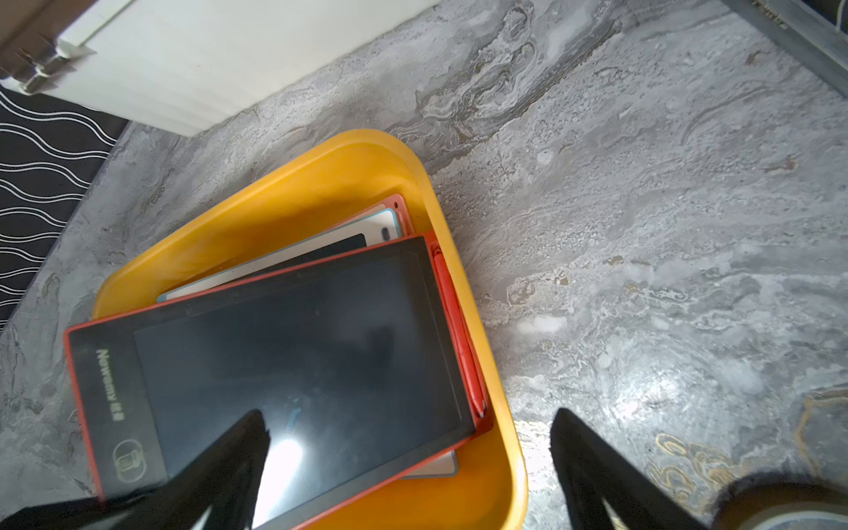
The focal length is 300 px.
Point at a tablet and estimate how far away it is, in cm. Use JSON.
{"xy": [319, 343], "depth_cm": 18.7}
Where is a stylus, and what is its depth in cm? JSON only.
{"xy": [472, 378], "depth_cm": 19.1}
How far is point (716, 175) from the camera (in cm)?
18.4
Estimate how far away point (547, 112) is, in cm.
21.6
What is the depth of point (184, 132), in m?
0.32
